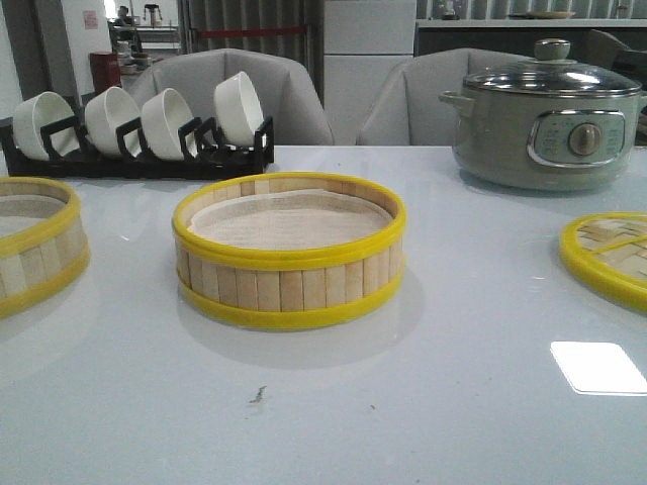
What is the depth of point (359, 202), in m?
0.552
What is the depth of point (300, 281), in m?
0.386
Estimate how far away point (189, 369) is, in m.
0.365
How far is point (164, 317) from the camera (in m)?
0.426
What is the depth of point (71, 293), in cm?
46.1
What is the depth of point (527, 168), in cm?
66.1
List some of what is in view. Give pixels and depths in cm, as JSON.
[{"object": "grey electric cooking pot", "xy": [550, 121], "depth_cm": 62.9}]
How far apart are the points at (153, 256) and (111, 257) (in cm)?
4.5
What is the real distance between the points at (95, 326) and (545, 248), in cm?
45.9
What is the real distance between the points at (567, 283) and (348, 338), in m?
0.227
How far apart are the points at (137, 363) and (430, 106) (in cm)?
89.1
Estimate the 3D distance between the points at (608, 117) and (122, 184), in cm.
68.5
